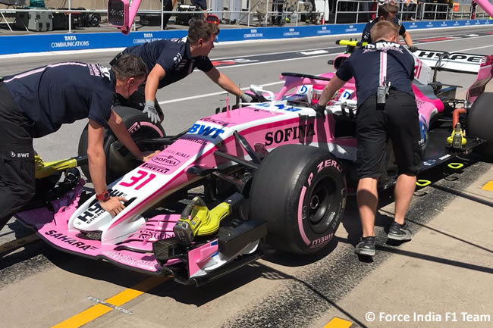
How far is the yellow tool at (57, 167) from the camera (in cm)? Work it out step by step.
Edges: (34, 155), (81, 158)
True size across the view ~ 36.7 cm
Apparent size = sqrt((81 - 34)**2 + (158 - 155)**2) = 47 px
Focal length ~ 620 px
Depth = focal length * true size / apparent size = 620 * 36.7 / 47 = 484.1 cm
